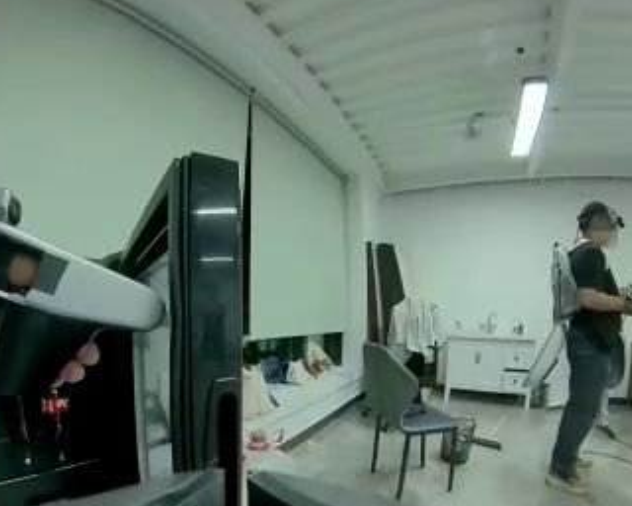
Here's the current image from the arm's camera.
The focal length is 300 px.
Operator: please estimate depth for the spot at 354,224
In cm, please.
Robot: 344.4cm
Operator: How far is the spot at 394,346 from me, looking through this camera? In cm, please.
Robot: 286.1cm
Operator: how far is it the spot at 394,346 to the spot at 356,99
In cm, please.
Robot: 231.5cm
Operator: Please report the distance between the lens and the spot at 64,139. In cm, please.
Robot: 89.5cm
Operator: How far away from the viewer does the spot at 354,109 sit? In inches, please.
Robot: 114.5in
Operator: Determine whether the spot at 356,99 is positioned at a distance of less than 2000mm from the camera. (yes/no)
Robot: no
